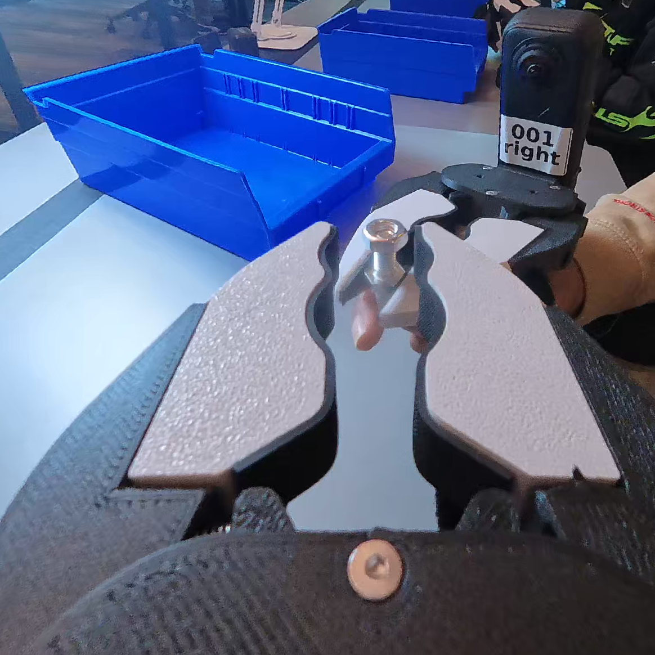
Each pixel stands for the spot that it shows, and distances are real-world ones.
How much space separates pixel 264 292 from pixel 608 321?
320mm

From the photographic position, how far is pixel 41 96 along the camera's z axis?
444 millimetres

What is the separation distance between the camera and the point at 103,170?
1.489 ft

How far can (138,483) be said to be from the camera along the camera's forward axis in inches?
2.74

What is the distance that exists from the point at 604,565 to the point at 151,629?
4.8 cm

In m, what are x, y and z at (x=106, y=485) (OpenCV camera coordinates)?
(-0.029, 0.020, 0.070)

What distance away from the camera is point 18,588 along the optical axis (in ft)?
0.200

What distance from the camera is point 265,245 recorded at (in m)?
0.372

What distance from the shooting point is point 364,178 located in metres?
0.433

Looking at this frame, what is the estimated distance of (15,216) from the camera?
46.9cm

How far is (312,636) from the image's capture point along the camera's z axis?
51mm

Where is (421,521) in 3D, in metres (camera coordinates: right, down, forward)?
(0.053, 0.100, 0.259)

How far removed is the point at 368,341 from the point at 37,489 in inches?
5.77

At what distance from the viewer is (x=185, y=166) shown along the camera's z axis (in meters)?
0.354

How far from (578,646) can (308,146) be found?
21.33 inches

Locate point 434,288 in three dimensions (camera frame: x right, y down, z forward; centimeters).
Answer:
(2.4, -1.0, 9.8)
